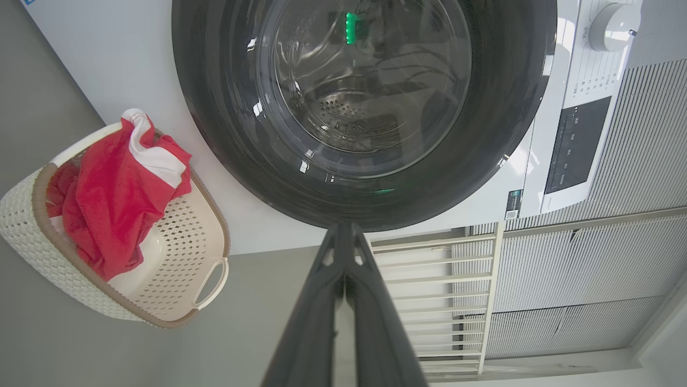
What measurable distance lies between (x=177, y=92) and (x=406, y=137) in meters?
0.37

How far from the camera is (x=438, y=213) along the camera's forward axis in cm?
44.9

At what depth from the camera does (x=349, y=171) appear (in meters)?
0.48

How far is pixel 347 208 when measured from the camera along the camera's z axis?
0.48 metres

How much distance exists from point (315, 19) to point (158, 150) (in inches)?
11.52

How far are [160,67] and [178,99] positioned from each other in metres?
0.05

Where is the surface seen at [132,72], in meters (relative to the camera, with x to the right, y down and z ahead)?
(-0.323, -0.208, 0.383)

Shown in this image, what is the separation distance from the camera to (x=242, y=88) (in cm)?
39.0

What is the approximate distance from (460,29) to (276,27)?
25.3 centimetres

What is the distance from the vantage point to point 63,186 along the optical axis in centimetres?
32.6

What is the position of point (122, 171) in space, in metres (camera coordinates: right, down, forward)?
(-0.300, -0.051, 0.344)

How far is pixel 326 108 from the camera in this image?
0.45 meters

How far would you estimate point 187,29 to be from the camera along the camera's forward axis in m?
0.33

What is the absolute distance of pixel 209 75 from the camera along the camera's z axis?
1.163 feet

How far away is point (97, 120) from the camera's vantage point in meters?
0.42

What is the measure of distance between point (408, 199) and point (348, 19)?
0.29 meters

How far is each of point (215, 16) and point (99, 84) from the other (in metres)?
0.24

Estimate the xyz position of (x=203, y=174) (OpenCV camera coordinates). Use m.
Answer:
(-0.251, -0.061, 0.464)
